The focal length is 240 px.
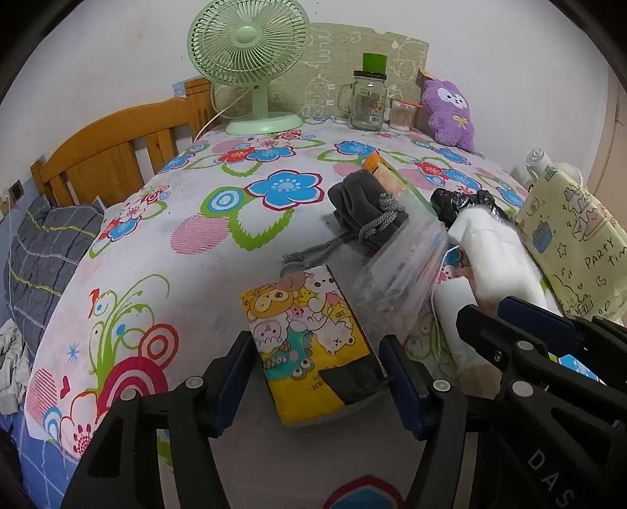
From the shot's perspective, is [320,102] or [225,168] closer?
[225,168]

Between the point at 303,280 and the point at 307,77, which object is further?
the point at 307,77

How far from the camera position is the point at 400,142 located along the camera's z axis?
0.41 metres

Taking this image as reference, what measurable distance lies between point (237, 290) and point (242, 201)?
0.11 metres

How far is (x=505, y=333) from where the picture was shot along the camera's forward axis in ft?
0.24

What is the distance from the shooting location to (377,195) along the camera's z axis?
0.15 metres

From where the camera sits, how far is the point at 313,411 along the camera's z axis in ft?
0.27

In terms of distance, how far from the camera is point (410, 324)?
5.19 inches

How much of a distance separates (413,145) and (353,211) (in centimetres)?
37.3

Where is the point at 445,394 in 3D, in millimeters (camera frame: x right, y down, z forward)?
(43, 40, 64)

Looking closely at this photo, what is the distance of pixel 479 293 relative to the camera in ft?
0.42

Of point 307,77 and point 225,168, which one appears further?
point 307,77

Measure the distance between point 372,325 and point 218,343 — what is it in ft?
0.29

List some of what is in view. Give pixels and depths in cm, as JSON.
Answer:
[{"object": "yellow cartoon pack", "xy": [310, 345], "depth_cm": 9.9}]

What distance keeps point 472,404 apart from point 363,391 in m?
0.04

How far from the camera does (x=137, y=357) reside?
11.1 cm

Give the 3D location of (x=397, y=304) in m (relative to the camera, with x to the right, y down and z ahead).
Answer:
(0.047, 0.018, 0.134)

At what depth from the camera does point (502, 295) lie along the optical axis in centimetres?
11.6
